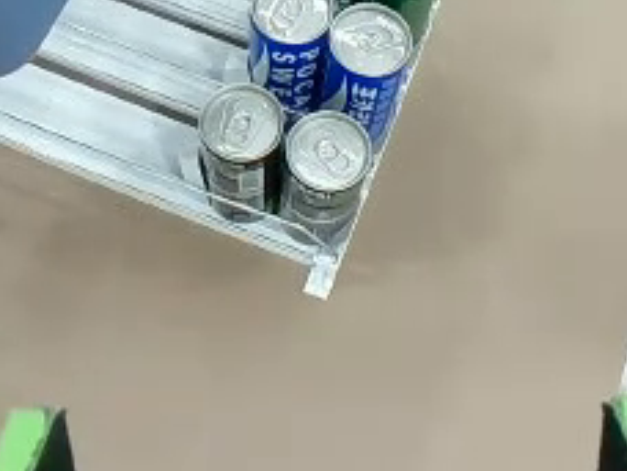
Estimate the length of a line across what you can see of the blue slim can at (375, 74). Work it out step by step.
Real size ~ 4.8 cm
Edges: (327, 62), (402, 81)
Size in pixels = sqrt((402 - 327)**2 + (81 - 62)**2) = 77 px
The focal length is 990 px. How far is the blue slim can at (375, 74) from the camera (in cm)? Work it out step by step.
Distance = focal length * real size / size in pixels = 990 * 4.8 / 77 = 61.7 cm
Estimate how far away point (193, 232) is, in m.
0.688
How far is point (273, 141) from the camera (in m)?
0.588
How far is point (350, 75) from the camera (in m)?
0.600
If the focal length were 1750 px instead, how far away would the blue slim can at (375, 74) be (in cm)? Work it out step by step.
Distance = focal length * real size / size in pixels = 1750 * 4.8 / 77 = 109.1 cm
